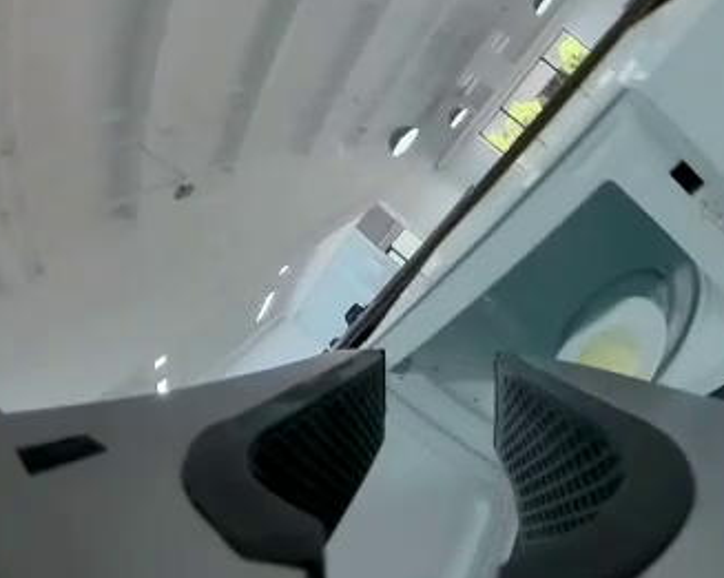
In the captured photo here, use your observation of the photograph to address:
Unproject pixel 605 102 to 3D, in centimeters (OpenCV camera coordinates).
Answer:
(13.7, -10.0, 13.6)

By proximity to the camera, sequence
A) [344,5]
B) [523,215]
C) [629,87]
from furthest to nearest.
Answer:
[344,5] > [523,215] > [629,87]

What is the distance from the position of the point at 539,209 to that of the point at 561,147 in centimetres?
4.4

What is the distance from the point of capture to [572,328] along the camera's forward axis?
1.387 ft

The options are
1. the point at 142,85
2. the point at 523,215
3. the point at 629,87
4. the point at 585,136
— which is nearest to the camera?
the point at 629,87

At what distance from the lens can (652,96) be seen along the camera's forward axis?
0.105m

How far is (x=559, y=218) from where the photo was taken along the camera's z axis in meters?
0.191

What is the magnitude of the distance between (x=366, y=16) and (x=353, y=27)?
0.221 m

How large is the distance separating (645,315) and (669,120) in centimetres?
26.1

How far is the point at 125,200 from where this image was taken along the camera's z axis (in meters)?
3.203

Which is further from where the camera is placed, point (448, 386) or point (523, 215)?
point (448, 386)

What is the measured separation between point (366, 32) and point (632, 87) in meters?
4.584

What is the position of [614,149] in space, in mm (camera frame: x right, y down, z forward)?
(147, -75, 148)

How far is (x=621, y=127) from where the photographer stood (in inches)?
5.44

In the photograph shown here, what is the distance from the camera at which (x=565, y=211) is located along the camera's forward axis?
0.186 meters

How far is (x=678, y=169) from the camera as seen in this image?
0.131 meters

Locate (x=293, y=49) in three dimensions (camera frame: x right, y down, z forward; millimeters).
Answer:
(-888, -2562, 3132)

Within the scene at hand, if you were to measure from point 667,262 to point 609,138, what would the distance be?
255 millimetres

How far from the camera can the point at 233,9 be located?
7.565ft

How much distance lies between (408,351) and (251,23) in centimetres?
353.3

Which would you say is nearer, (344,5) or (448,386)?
(448,386)

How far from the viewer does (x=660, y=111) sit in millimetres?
107
